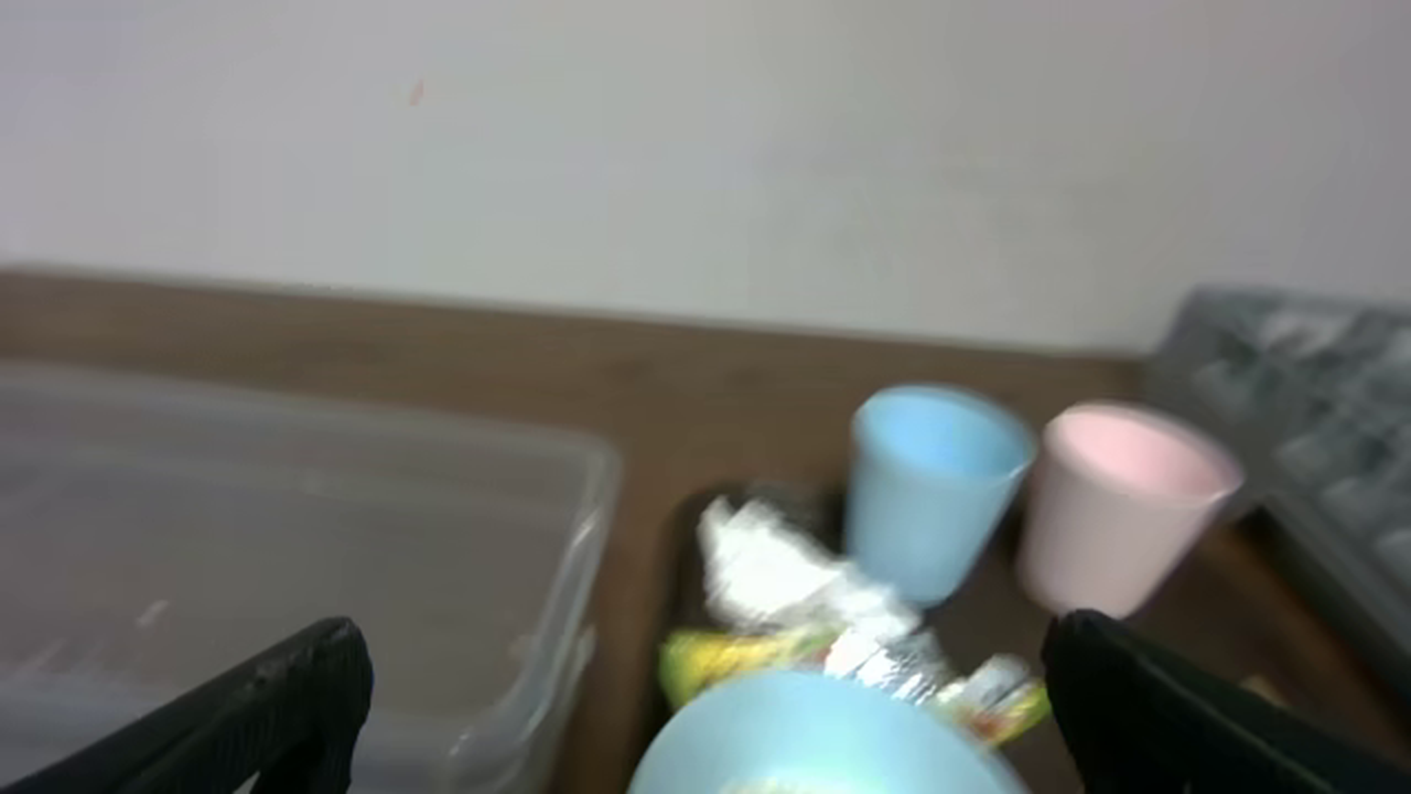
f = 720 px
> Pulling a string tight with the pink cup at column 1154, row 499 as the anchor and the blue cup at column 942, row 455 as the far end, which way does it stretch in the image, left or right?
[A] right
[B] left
B
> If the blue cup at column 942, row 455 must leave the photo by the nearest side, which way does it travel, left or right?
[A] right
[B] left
A
